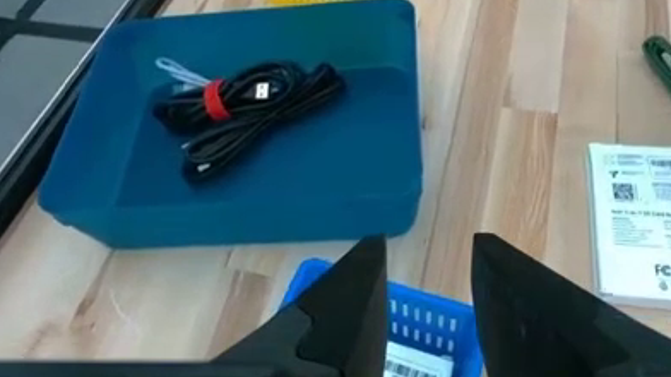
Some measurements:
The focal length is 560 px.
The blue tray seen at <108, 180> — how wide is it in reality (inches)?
10.4

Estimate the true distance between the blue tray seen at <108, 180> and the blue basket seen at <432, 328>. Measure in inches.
11.0

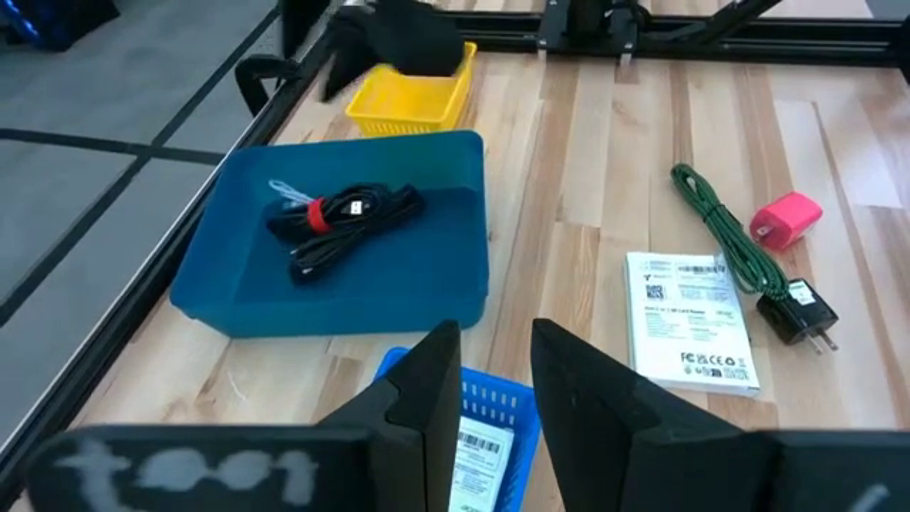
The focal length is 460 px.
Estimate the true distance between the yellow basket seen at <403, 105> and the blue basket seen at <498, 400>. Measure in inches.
16.5

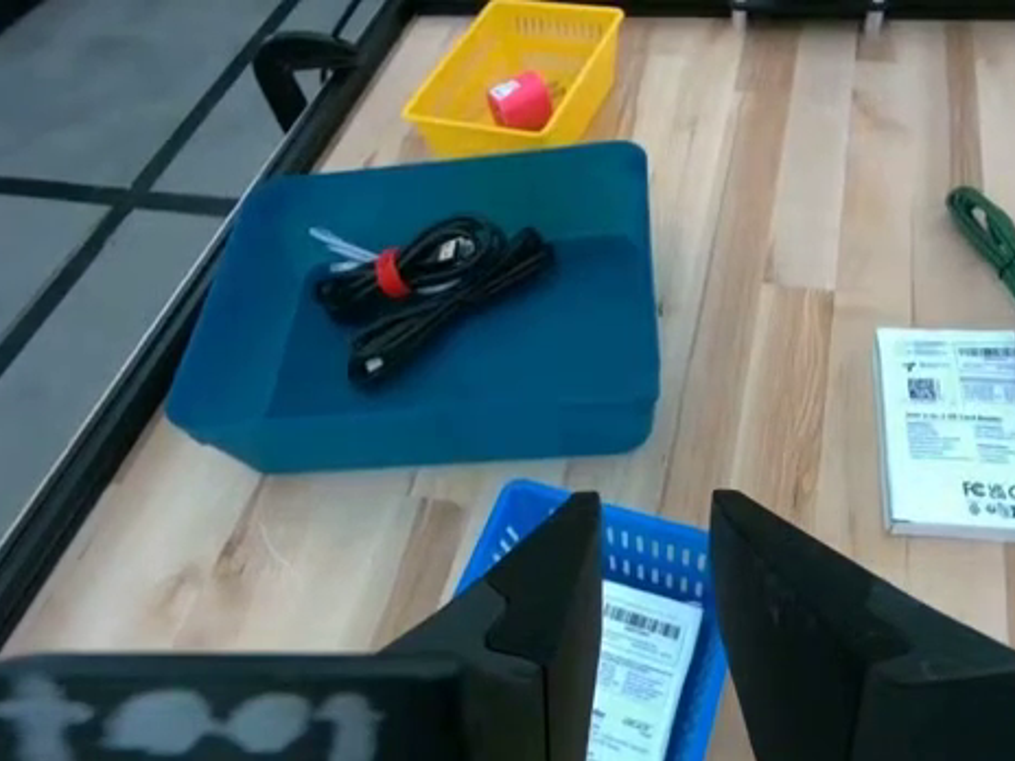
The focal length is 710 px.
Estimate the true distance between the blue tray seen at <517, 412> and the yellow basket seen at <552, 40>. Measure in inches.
14.7

